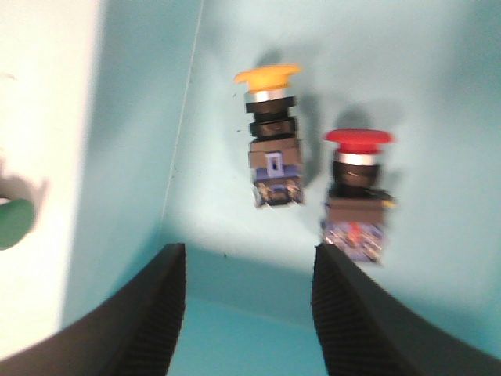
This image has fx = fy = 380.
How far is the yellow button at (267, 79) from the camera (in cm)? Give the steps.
Actual size ≈ 1.3 cm
Endpoints: (266, 65), (269, 89)
Size in the image = √((269 − 266)² + (89 − 65)²) = 24 px
Depth = focal length × actual size ÷ size in the image = 380 × 1.3 ÷ 24 = 20.6 cm
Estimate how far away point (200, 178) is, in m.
0.259
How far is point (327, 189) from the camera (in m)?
0.249
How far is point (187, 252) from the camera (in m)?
0.267
